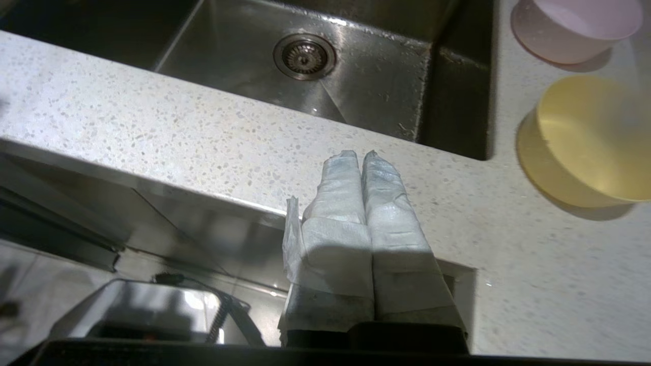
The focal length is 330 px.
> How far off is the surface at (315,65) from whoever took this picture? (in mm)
roughly 573 mm
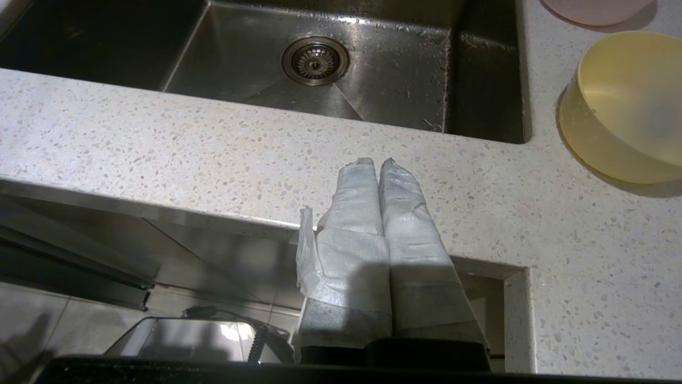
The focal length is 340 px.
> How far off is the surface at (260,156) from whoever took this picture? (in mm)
roughly 252 mm
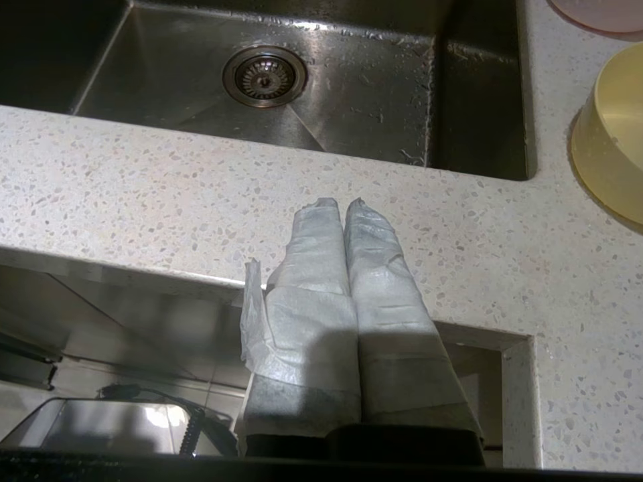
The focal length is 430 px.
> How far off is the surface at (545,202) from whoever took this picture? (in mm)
roughly 252 mm
